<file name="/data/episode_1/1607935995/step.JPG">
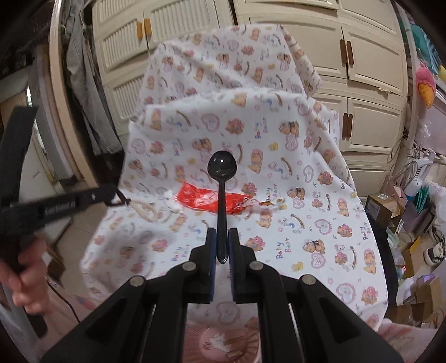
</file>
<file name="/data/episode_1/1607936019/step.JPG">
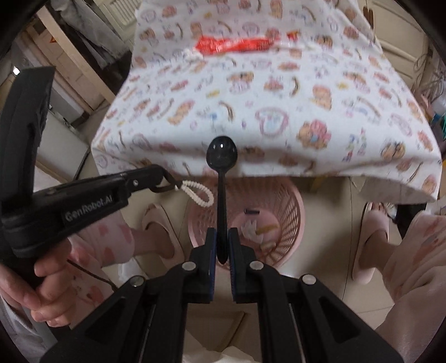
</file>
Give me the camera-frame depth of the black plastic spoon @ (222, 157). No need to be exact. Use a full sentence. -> The distance between the camera and the black plastic spoon @ (222, 157) comes out to 16 cm.
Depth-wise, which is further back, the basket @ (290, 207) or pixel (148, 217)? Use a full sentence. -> Looking at the basket @ (290, 207) and pixel (148, 217), the one further back is pixel (148, 217).
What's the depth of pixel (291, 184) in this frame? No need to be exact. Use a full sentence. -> The scene depth at pixel (291, 184) is 33 cm.
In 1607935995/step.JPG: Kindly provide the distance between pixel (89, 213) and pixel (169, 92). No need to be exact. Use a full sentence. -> The straight-line distance between pixel (89, 213) and pixel (169, 92) is 129 cm.
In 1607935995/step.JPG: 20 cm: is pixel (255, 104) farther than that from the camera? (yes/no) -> Yes.
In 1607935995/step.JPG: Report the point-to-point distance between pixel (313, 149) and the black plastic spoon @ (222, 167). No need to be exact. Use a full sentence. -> The vector from pixel (313, 149) to the black plastic spoon @ (222, 167) has a length of 23 cm.
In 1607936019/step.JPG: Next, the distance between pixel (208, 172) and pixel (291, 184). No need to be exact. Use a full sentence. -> The segment joining pixel (208, 172) and pixel (291, 184) has a length of 18 cm.
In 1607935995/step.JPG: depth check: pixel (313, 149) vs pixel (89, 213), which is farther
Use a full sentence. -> In terms of distance to the camera, between pixel (313, 149) and pixel (89, 213) the larger belongs to pixel (89, 213).
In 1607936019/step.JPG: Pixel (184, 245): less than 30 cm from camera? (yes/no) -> No.
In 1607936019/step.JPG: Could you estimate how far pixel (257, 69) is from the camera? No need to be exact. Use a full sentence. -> The depth of pixel (257, 69) is 19 cm.
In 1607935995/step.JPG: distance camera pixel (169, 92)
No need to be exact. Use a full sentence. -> Seen from the camera, pixel (169, 92) lies at a depth of 43 cm.
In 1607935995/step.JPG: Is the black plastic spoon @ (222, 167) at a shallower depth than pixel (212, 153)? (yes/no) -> Yes.
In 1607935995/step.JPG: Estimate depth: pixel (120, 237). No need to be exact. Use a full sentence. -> From the lens, pixel (120, 237) is about 31 cm away.
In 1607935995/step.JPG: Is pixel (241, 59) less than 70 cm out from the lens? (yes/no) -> Yes.
